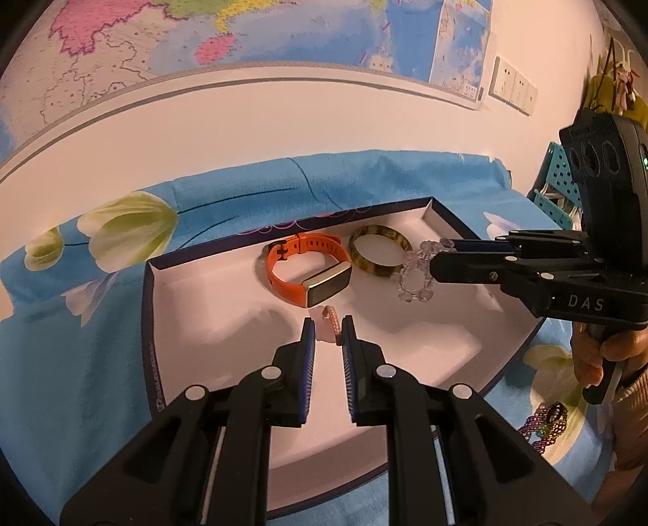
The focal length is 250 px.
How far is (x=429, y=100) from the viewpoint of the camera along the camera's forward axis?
0.286 meters

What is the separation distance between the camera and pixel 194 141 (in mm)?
203

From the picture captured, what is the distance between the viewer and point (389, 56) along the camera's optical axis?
0.217 meters

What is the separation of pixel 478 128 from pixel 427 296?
0.414 metres

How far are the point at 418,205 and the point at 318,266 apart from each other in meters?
0.140

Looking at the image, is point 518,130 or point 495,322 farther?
point 518,130

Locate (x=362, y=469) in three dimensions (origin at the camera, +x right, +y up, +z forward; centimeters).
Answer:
(2.1, -12.0, 10.5)

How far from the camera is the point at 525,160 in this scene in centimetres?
52.9

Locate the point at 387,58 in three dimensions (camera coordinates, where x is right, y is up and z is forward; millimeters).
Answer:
(74, 243, 218)

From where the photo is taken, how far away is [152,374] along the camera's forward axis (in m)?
0.108

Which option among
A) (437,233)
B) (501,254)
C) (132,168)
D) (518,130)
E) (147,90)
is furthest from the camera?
(518,130)

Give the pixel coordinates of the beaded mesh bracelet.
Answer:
[547, 425]

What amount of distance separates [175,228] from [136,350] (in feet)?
0.463

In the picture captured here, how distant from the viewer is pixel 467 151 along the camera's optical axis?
1.292ft

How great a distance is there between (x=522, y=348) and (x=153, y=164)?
0.367 meters

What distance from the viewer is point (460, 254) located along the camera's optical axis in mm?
127

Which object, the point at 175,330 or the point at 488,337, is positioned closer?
the point at 175,330

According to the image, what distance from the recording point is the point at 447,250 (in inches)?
5.53
